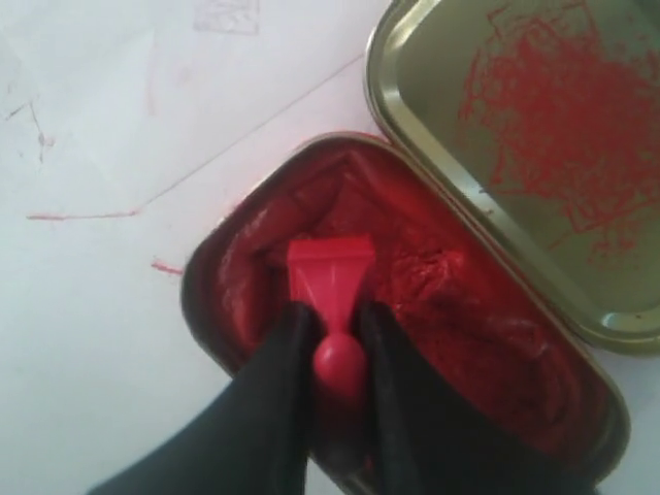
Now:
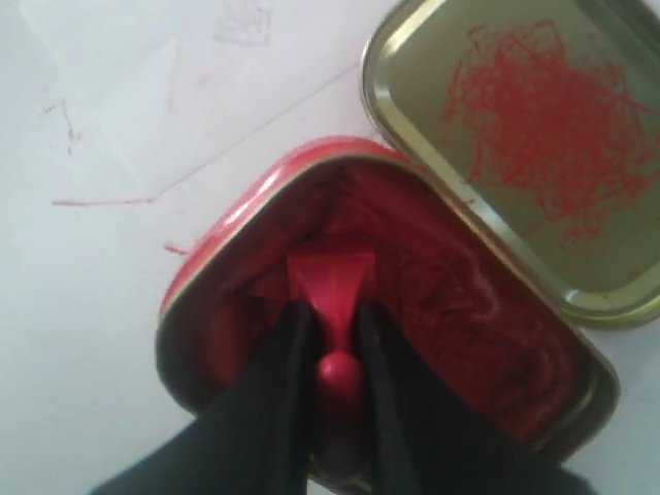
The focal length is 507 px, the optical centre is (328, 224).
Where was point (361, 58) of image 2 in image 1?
[366, 47]
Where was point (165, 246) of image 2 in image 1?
[152, 264]
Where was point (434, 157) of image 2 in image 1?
[449, 162]
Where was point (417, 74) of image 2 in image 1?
[429, 67]
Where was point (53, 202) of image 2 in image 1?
[27, 216]
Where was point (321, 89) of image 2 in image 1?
[319, 85]
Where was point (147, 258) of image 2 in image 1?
[134, 275]
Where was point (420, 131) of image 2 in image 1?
[433, 133]
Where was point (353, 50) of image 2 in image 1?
[355, 39]
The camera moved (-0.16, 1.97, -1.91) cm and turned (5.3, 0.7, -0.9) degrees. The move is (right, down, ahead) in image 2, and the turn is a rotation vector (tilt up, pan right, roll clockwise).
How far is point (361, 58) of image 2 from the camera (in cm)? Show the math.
Same point in image 1: (366, 47)
Lens distortion: small
With the camera's turn undone = (366, 47) rotated by (-5.3, -0.7, 0.9) degrees = (361, 99)
Parallax in y = 99 - 58 = 41 px
Pixels from centre = 99 - 224 = -125 px
Depth = (focal length × move down - pixels from centre × move ahead) / parallax = (507 × 1.97 - (-125) × (-1.91)) / 41 = (998.79 - 238.75) / 41 = 760.04 / 41 = 18.5 cm
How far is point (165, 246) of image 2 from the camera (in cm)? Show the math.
Same point in image 1: (152, 264)
Lens distortion: small
With the camera's turn undone = (152, 264) rotated by (-5.3, -0.7, 0.9) degrees = (142, 309)
Parallax in y = 309 - 246 = 63 px
Pixels from centre = 309 - 224 = 85 px
Depth = (focal length × move down - pixels from centre × move ahead) / parallax = (507 × 1.97 - 85 × (-1.91)) / 63 = (998.79 - (-162.35)) / 63 = 1161.14 / 63 = 18.4 cm
